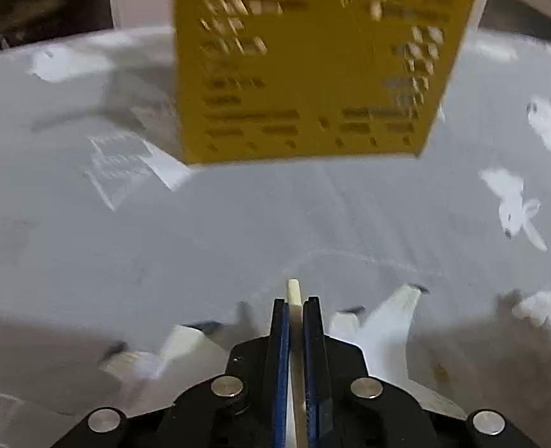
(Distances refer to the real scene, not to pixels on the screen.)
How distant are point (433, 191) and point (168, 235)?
0.497 feet

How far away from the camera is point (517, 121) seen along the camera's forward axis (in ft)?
0.911

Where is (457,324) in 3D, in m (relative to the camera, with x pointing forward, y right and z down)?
(0.166, 0.085, 0.048)

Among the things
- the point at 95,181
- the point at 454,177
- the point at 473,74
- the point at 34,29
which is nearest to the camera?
the point at 95,181

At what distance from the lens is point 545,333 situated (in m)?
0.163

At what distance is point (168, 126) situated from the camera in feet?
0.779

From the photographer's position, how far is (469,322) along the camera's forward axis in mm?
167

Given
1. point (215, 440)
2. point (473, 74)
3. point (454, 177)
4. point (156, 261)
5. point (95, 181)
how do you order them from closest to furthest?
point (215, 440)
point (156, 261)
point (95, 181)
point (454, 177)
point (473, 74)

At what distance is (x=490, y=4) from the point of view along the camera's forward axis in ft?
3.116

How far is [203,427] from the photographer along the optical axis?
2.55 inches

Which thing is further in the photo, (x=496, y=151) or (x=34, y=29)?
(x=34, y=29)

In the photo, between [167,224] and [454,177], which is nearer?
[167,224]

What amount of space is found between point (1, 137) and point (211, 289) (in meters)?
0.193

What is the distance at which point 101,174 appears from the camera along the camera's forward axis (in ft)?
0.683

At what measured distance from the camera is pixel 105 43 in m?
0.292

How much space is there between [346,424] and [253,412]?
0.061ft

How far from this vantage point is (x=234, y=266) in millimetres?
180

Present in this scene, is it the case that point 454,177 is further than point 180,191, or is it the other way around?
point 454,177

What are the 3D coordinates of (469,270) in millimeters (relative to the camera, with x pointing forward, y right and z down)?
(186, 100, 25)

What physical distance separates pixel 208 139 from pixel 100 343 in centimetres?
11.9

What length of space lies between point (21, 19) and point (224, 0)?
0.902 metres

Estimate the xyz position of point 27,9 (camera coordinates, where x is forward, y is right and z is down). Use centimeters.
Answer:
(69.9, -60.3, -50.5)

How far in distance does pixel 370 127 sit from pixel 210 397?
0.185 metres
